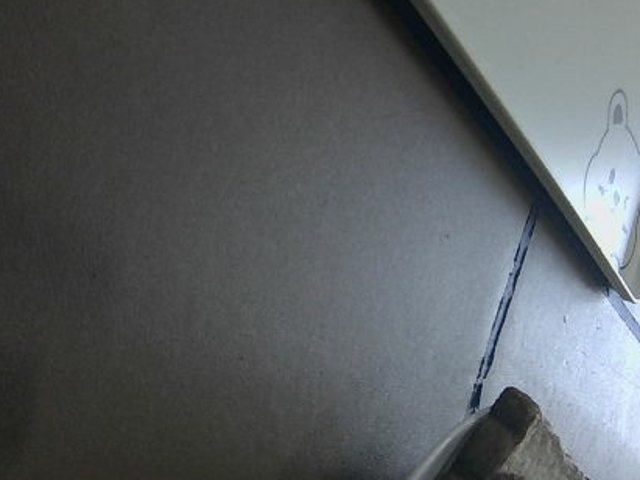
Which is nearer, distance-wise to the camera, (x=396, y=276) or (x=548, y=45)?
(x=396, y=276)

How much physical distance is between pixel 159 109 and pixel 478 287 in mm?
184

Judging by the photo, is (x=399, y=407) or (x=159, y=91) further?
(x=399, y=407)

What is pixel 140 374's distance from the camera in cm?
19.5

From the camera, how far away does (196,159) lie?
20.1 cm

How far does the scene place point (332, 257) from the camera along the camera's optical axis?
247mm

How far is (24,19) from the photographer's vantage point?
0.16 m

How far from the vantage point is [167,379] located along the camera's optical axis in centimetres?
20.1

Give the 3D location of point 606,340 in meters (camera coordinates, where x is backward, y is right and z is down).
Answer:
(-0.464, 0.189, 0.066)

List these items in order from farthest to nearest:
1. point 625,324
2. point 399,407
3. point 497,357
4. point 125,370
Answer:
point 625,324
point 497,357
point 399,407
point 125,370

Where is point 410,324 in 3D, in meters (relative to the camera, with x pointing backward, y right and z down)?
(-0.287, 0.036, 0.034)

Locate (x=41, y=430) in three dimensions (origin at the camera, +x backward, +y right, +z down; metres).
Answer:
(-0.175, -0.066, 0.045)

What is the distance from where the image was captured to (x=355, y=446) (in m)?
0.27

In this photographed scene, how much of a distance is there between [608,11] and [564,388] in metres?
0.22

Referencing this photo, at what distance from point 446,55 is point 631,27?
0.676 ft

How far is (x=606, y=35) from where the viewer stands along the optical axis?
40.2 cm

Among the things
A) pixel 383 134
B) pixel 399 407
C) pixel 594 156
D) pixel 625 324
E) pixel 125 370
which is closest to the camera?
pixel 125 370

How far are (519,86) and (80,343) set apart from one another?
232mm

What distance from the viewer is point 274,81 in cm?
22.0

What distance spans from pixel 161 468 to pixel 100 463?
0.02 m

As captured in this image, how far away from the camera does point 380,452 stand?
28.0 centimetres

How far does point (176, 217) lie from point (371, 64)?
95 millimetres

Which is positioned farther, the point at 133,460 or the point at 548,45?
the point at 548,45
